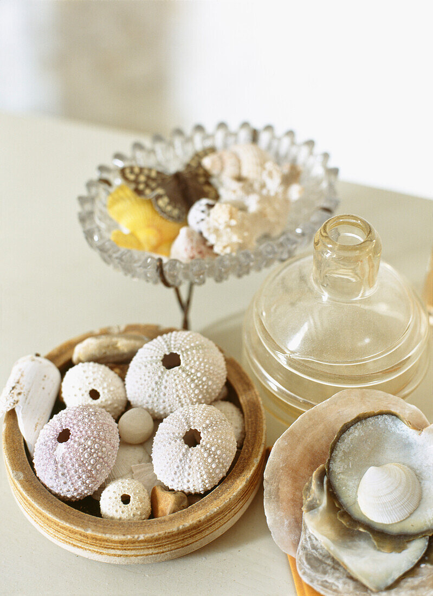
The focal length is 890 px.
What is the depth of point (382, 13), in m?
0.701
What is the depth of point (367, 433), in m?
0.431
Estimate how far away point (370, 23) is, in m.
0.710
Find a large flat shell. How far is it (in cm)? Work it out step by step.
Pixel: (315, 453)
Endpoints: (266, 518), (372, 389)
Size in pixels = sqrt((372 - 266)^2 + (518 - 389)^2) = 167 px
True size: about 8.3 cm
Depth = focal length * true size / size in pixels = 890 * 8.3 / 167 = 44.2 cm
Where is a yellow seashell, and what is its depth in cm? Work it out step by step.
Pixel: (140, 222)
Endpoints: (108, 195), (169, 248)
Size in pixels = sqrt((169 - 108)^2 + (248 - 195)^2) = 81 px
True size: about 5.0 cm
Depth = focal length * true size / size in pixels = 890 * 5.0 / 81 = 54.9 cm
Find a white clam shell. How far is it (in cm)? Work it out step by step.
Pixel: (389, 493)
Endpoints: (359, 505), (418, 481)
Size in pixels = sqrt((418 - 359)^2 + (505 - 481)^2) = 64 px
True size: about 2.9 cm
Depth = focal length * true size / size in pixels = 890 * 2.9 / 64 = 40.3 cm
